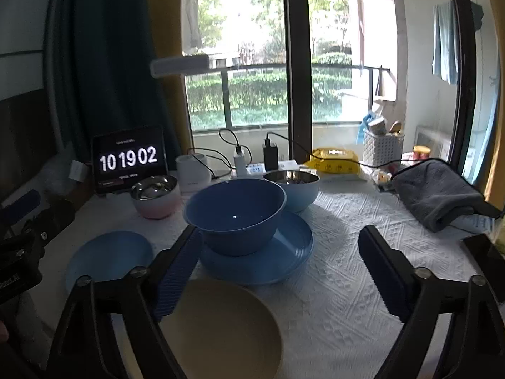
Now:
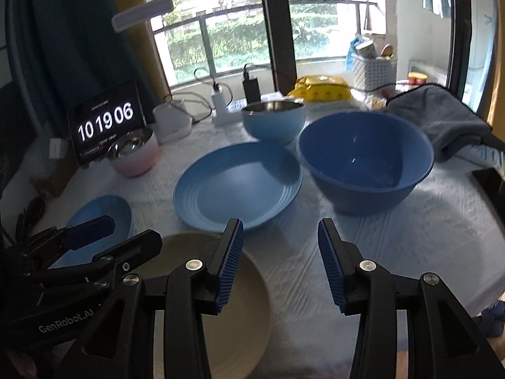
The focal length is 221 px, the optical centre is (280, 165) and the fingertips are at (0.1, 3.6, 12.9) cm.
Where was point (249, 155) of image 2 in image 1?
[265, 218]
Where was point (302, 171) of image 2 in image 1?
[314, 238]
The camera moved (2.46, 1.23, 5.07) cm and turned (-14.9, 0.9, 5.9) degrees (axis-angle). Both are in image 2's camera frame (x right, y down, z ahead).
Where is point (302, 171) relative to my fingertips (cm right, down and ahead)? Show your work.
In image 1: (314, 238)
Lens distortion: too large to triangulate
Depth ≈ 30.5 cm
Right of the camera = (x - centre x) * depth / focal length = (302 - 280) * 30.5 / 221 = 3.0 cm
Down from the camera = (y - centre y) * depth / focal length = (171 - 165) * 30.5 / 221 = 0.8 cm
From the fingertips = (right, down, depth) - fingertips = (3.0, 0.8, 30.5) - (0.1, 3.6, 12.9) = (2.9, -2.8, 17.6) cm
Between the fingers? no
